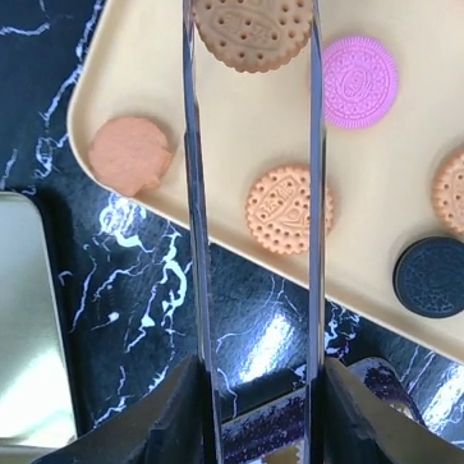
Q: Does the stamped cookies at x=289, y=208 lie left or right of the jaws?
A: right
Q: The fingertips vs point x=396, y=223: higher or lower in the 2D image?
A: lower
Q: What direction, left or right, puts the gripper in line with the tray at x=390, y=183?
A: right
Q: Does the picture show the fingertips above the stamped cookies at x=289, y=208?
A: no
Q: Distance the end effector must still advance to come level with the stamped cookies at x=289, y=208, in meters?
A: about 0.129m
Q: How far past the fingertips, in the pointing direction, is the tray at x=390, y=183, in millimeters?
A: about 143mm
